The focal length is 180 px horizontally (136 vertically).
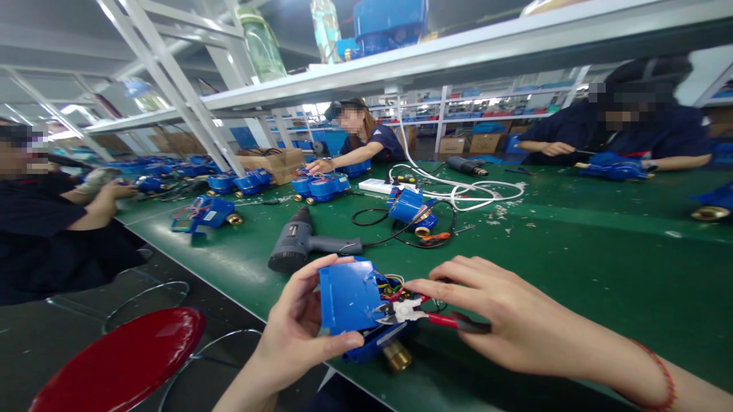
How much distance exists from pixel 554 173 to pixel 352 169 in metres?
0.922

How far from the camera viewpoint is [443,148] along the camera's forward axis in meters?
4.291

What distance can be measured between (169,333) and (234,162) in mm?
806

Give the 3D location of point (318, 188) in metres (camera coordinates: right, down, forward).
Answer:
(-0.185, -0.093, 0.646)

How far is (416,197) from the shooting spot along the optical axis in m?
0.464

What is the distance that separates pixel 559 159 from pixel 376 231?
118.8 centimetres

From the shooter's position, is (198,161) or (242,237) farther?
(198,161)

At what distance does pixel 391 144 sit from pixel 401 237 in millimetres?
834

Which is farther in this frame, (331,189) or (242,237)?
(331,189)

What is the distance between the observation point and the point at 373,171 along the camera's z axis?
41.71 inches

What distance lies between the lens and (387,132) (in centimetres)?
106.4

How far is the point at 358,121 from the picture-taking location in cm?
103.1

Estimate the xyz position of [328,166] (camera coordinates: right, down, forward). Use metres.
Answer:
(-0.172, -0.228, 0.758)

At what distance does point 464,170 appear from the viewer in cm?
86.5

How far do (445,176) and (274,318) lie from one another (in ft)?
3.047

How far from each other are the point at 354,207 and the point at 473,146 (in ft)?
15.191

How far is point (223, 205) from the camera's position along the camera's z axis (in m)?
0.564

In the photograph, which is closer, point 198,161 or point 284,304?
point 284,304

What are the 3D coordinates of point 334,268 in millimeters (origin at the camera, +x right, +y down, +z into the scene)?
(-35, 79, 179)

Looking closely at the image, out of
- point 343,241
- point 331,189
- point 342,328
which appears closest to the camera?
point 342,328

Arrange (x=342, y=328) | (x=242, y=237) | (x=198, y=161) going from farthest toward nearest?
1. (x=198, y=161)
2. (x=242, y=237)
3. (x=342, y=328)

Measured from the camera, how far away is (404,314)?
15.5 centimetres

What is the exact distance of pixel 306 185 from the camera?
0.685 metres
